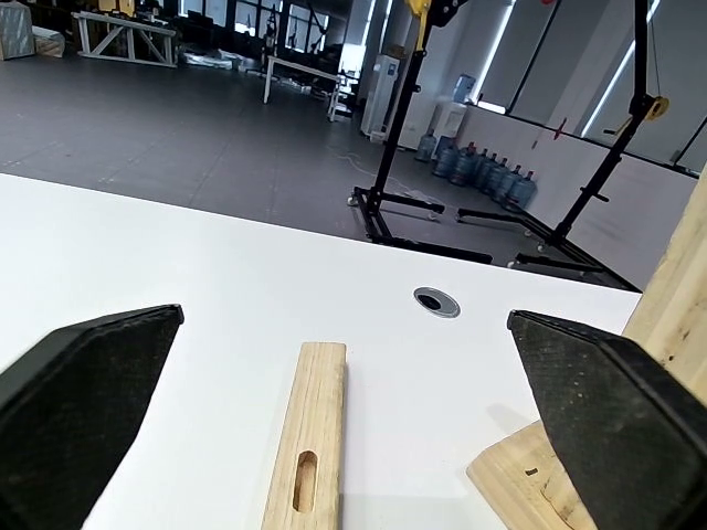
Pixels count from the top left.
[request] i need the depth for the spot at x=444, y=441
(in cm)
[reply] ~24.3 cm
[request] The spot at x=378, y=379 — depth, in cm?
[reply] ~27.6 cm
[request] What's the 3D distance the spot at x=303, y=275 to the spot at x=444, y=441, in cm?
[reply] ~21.6 cm
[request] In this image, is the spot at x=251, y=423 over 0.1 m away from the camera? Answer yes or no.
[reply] yes
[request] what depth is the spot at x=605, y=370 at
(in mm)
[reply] ~64 mm
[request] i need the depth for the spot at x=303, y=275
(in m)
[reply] ~0.371 m
